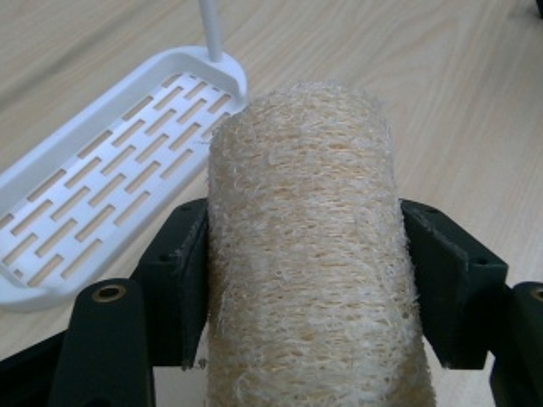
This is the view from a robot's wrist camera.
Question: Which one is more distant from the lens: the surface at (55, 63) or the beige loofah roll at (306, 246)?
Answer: the surface at (55, 63)

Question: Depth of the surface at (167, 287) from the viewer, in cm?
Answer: around 6.7 cm

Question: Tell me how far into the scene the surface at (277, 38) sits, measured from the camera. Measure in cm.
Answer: around 24.1 cm

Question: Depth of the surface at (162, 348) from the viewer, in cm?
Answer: around 7.1 cm

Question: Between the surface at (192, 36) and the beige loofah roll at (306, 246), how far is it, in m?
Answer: around 0.224 m

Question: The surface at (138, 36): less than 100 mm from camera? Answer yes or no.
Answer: no

